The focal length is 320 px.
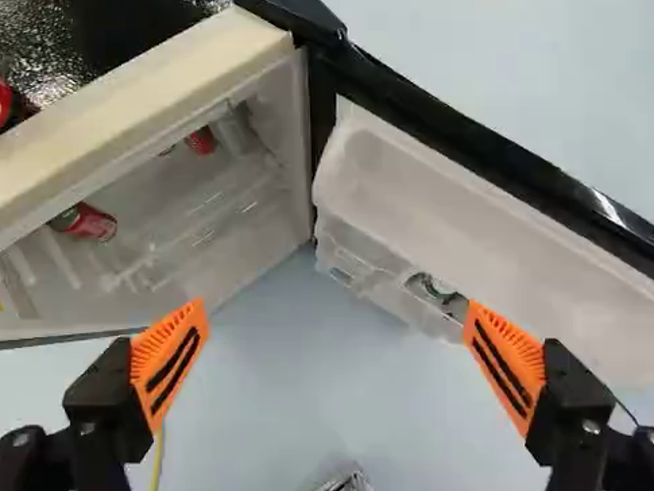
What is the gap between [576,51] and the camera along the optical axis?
1252 millimetres

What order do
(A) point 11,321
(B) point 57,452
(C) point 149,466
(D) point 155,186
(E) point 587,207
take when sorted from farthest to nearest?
(C) point 149,466 → (D) point 155,186 → (A) point 11,321 → (E) point 587,207 → (B) point 57,452

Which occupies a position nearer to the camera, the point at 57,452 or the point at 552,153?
the point at 57,452

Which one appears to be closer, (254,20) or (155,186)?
(254,20)

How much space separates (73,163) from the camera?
233 mm

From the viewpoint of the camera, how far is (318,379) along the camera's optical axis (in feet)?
3.158

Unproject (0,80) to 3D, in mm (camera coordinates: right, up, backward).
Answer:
(-263, 133, -254)

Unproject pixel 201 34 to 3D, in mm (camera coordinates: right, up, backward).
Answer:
(-100, 169, -254)

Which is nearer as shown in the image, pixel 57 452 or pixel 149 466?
pixel 57 452

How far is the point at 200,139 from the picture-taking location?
2.023ft

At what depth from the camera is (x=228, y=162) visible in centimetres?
68.3

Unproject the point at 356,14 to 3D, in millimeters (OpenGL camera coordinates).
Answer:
(117, 911, -1233)

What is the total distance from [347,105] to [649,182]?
4.838ft

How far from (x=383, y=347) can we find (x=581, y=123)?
44.76 inches

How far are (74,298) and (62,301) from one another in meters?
0.027

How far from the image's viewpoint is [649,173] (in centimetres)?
115.4

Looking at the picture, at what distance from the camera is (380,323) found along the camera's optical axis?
1006 mm

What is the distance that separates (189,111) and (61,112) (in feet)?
0.298

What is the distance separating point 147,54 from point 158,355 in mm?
238

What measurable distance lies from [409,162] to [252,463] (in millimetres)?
960

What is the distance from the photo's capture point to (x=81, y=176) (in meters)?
0.243

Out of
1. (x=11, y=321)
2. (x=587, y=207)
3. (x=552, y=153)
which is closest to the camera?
(x=587, y=207)

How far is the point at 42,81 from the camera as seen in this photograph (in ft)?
0.828
